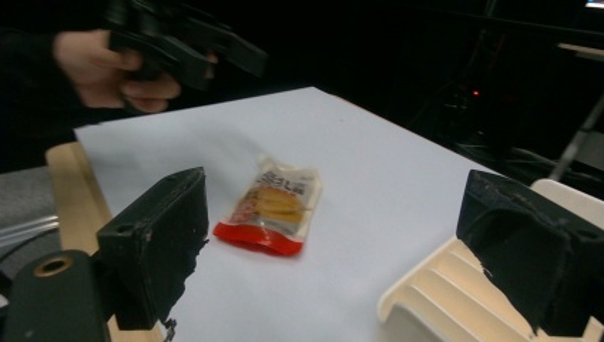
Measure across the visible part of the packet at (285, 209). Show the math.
Real size ~ 8.2 cm
Endpoints: (242, 196), (310, 218)
Size in pixels = sqrt((310 - 242)**2 + (218 - 196)**2) = 71 px
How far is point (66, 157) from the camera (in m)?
0.452
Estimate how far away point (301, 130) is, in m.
0.559
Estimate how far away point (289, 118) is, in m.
0.596
